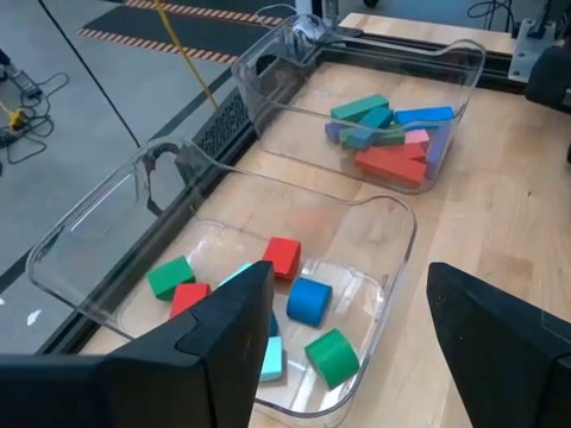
* **sensor-to-spot at pixel (67, 63) distance:** 264 cm.
* **the spot at pixel (201, 70) camera depth:** 235 cm.
* **far object the spot at pixel (438, 272) vs the spot at pixel (91, 250):** The spot at pixel (91, 250).
* **farther from lens, the spot at pixel (61, 62) or the spot at pixel (17, 251):** The spot at pixel (61, 62).
* **the spot at pixel (249, 365) distance from lens:** 8 cm.
* **distance between the spot at pixel (249, 365) and the spot at pixel (91, 250):** 30 cm.
